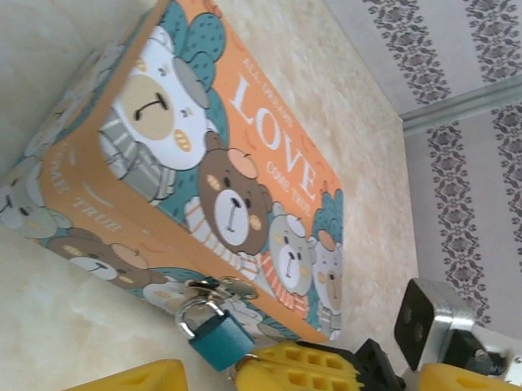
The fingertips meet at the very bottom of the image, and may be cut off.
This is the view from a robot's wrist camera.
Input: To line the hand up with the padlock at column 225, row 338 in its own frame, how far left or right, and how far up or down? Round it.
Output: left by 0.04 metres, down by 0.06 metres
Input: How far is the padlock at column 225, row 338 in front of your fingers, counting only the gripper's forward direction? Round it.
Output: 0.08 metres
